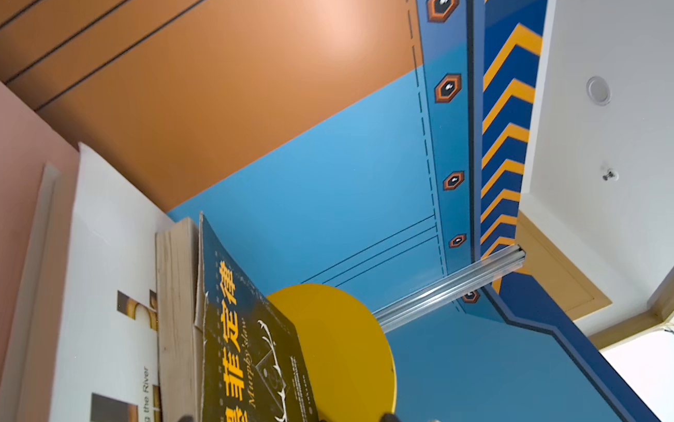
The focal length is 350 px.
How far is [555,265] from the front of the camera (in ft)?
8.32

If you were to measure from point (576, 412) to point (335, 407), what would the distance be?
65.8 cm

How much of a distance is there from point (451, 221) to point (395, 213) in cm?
15.4

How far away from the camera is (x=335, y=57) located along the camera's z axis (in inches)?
18.55

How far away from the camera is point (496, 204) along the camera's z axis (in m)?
0.81

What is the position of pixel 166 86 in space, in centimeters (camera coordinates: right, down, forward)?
(-20.9, -14.1, 40.9)

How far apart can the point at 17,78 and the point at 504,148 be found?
74.6 cm

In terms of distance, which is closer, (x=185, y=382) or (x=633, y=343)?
(x=185, y=382)

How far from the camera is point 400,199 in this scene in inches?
27.30

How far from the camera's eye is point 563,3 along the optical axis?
1.95m

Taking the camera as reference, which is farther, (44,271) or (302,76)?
(302,76)

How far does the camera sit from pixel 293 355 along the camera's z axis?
1.065 ft

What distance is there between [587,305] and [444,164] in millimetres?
2218

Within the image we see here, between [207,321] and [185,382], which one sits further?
[207,321]

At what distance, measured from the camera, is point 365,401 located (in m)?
0.33

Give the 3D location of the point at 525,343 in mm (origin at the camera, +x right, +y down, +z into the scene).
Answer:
(420, 285, 840)

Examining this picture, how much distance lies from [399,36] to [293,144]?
19.4 centimetres

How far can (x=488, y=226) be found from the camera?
2.837 ft

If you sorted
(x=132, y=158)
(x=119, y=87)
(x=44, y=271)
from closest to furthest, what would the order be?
(x=44, y=271)
(x=119, y=87)
(x=132, y=158)

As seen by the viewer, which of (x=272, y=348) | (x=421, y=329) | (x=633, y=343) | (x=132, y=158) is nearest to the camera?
(x=272, y=348)

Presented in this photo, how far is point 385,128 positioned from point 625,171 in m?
2.02

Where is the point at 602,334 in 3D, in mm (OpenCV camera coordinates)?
(1576, 709, 2307)

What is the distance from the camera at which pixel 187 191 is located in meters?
0.51
